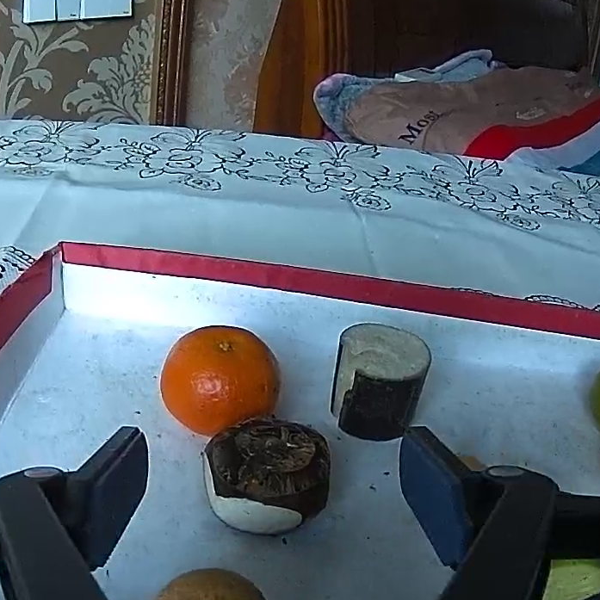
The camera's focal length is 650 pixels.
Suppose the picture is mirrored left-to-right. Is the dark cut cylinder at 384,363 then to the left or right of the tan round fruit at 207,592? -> left
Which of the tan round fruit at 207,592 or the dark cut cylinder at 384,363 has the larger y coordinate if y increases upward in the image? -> the dark cut cylinder
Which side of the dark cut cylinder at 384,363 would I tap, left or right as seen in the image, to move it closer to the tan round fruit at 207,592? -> right
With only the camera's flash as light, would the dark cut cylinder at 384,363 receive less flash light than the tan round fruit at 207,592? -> yes
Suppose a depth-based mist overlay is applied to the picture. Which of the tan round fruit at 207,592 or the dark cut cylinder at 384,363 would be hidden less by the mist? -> the tan round fruit
